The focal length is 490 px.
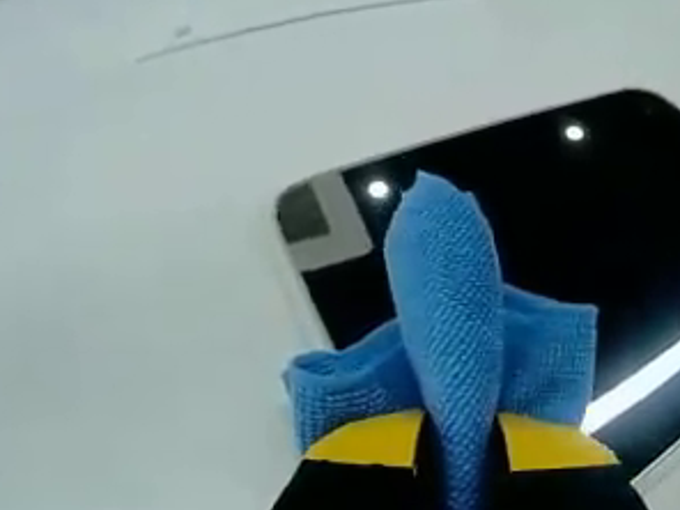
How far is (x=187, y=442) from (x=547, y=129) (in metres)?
0.209

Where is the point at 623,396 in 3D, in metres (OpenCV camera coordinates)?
(0.087, 0.048, 0.131)

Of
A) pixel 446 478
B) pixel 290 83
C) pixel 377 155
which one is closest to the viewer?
pixel 446 478

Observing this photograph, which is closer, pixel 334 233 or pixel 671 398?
pixel 671 398

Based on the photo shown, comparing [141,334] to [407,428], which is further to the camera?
[141,334]

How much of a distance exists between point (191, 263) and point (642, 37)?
1.169 ft

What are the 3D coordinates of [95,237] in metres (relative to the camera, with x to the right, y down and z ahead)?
(-0.114, -0.005, 0.205)

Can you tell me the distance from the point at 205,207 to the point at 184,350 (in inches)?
2.74

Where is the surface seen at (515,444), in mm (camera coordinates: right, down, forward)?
(34, 40, 89)

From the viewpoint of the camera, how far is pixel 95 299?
18.3cm

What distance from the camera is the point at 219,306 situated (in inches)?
6.93

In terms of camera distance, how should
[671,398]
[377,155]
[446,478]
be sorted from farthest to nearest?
[377,155] → [671,398] → [446,478]

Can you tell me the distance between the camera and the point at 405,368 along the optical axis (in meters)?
0.120

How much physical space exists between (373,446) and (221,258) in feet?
0.379

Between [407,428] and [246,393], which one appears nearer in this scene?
[407,428]

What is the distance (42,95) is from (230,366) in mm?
283

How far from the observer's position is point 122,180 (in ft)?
0.751

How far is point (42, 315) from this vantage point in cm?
17.9

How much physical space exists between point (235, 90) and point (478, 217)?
0.193 meters

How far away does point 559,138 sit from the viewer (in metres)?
0.213

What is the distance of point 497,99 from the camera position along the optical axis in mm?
246

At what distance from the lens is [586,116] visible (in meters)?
0.223

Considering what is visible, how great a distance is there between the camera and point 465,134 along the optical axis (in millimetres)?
219
